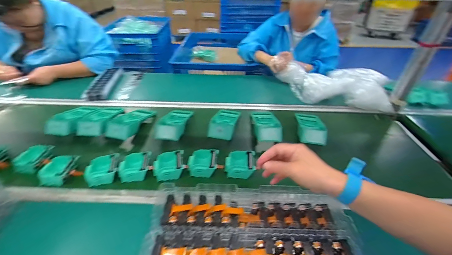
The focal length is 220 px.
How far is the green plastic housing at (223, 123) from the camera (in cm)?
78.9
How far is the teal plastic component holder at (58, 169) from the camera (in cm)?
59.3
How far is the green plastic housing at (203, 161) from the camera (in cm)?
62.5
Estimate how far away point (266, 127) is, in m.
0.77
